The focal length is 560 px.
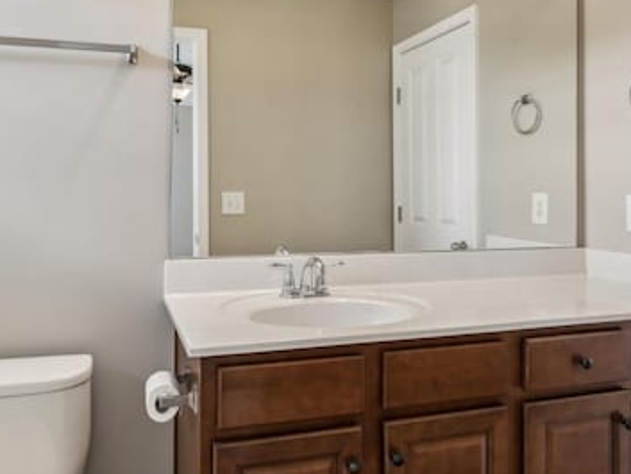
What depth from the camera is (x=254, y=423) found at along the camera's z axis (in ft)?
4.06

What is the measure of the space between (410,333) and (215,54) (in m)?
1.02

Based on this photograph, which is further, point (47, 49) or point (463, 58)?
point (463, 58)

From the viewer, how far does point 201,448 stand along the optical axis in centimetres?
120

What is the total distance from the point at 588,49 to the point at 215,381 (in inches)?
72.7

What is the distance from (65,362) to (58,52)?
0.87 m

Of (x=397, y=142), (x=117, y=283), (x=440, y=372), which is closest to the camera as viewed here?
(x=440, y=372)

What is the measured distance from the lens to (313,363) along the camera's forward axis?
1.28 m

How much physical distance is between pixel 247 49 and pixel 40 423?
3.96ft

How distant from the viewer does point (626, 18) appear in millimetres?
1969

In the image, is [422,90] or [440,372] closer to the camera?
[440,372]

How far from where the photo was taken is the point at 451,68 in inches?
78.2

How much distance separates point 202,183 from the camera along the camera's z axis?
1719mm

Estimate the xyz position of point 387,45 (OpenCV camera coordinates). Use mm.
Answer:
(241, -656, 1896)

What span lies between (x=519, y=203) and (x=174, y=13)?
139 cm

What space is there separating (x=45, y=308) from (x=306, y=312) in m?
0.75

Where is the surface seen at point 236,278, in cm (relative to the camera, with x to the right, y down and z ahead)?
(-25, 12, 176)

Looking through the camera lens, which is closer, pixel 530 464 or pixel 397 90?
pixel 530 464

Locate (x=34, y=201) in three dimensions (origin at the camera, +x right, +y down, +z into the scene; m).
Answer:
(-0.80, -0.10, 1.55)

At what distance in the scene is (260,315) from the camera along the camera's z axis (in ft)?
5.20

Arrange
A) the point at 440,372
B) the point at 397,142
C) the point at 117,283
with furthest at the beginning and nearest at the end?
1. the point at 397,142
2. the point at 117,283
3. the point at 440,372

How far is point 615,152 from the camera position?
80.8 inches

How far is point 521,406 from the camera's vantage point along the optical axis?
4.86ft
